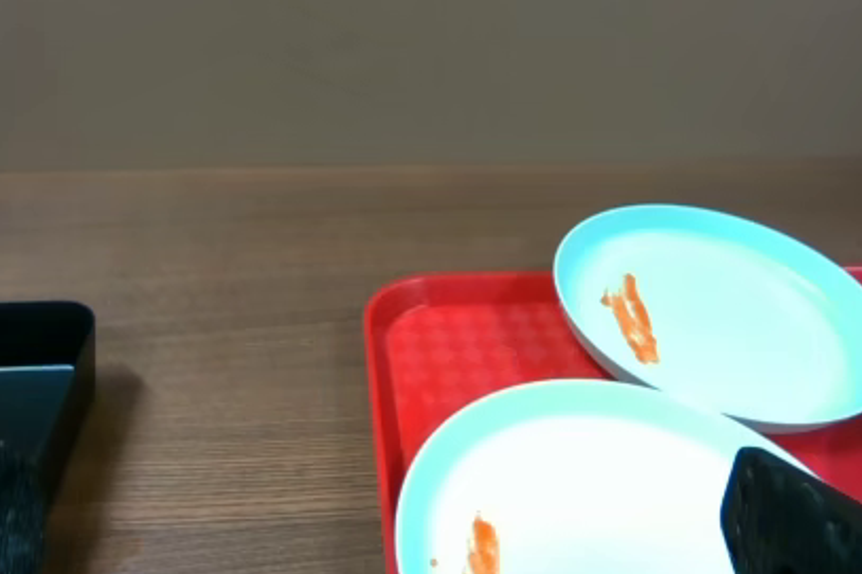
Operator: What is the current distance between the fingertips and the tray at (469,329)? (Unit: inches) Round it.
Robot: Estimated at 12 inches.
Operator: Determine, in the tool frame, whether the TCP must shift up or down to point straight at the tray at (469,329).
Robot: It's down in the gripper's frame.
